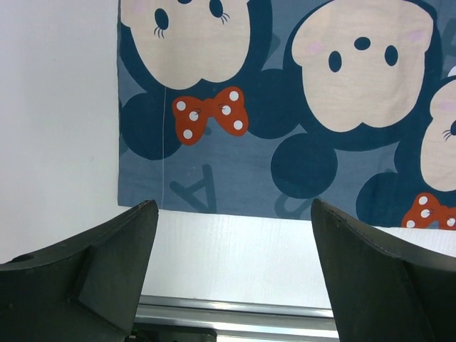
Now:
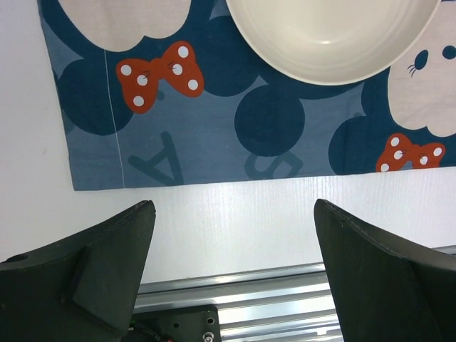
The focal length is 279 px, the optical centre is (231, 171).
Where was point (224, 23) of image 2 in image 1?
[274, 75]
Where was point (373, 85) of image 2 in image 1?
[407, 145]
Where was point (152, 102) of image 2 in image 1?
[199, 136]
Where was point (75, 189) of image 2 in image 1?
[118, 204]
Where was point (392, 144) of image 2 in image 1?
[420, 202]
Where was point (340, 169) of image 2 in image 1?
[366, 220]
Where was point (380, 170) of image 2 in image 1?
[405, 226]
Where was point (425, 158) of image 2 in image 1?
[452, 220]
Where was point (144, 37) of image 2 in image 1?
[202, 79]
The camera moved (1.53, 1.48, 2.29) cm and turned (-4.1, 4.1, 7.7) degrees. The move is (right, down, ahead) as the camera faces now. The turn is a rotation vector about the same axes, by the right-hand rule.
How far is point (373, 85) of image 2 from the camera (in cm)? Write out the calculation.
In image 1: (407, 145)
Lens distortion: small
Corrected for the turn = (407, 145) rotated by (4.1, -4.1, -7.7) degrees = (376, 105)
Parallax in y = 105 − 85 = 20 px
Pixels from centre = 105 − 171 = -66 px
Depth = (focal length × move down − pixels from centre × move ahead) ÷ parallax = (279 × 1.48 − (-66) × 2.29) ÷ 20 = (412.92 − (-151.14)) ÷ 20 = 564.06 ÷ 20 = 28.2 cm
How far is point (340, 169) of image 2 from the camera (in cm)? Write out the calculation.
In image 1: (366, 220)
Lens distortion: small
Corrected for the turn = (366, 220) rotated by (4.1, -4.1, -7.7) degrees = (345, 182)
Parallax in y = 182 − 169 = 13 px
Pixels from centre = 182 − 171 = 11 px
Depth = (focal length × move down − pixels from centre × move ahead) ÷ parallax = (279 × 1.48 − 11 × 2.29) ÷ 13 = (412.92 − 25.19) ÷ 13 = 387.73 ÷ 13 = 29.8 cm
